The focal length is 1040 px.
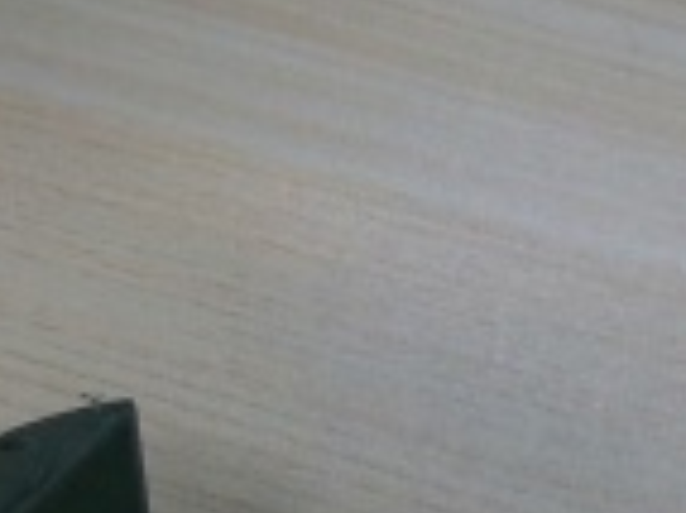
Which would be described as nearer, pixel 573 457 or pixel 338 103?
pixel 573 457

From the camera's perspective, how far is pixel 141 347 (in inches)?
4.66

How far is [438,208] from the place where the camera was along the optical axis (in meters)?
0.12

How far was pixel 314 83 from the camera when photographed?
0.449 ft

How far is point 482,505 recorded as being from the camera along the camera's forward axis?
0.333 feet

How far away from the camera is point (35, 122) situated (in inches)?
5.49

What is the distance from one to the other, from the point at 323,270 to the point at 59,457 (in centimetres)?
4.9

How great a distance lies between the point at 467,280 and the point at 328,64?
0.04 m

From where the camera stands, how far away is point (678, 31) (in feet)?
0.44

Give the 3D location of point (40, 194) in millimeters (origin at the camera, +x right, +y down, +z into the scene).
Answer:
(-35, -7, 133)

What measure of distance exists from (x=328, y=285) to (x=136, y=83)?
40mm

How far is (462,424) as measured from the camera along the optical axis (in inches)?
4.21

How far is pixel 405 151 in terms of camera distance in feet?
0.42

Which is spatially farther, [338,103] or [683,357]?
[338,103]

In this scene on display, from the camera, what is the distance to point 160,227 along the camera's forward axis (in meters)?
0.13

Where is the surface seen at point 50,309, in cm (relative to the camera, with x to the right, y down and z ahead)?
(-3.2, 0.6, 12.3)

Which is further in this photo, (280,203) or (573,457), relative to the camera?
(280,203)

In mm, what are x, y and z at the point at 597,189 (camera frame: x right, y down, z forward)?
(30, -8, 121)

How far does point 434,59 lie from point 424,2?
0.01 metres
